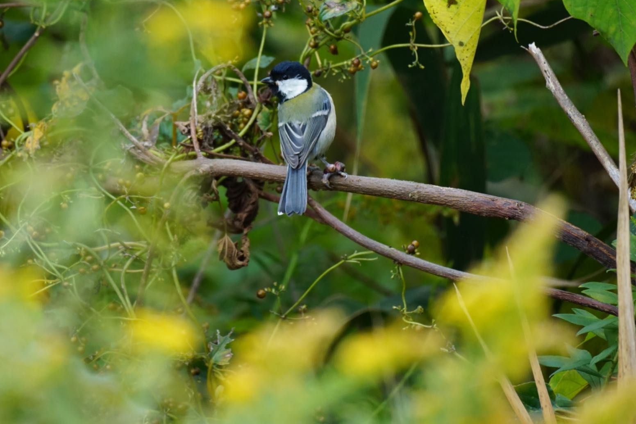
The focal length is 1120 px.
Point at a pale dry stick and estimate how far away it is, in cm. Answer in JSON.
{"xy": [196, 115], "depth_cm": 94.3}
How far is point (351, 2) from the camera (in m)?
0.924
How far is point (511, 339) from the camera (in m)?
0.484
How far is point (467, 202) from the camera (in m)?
0.788
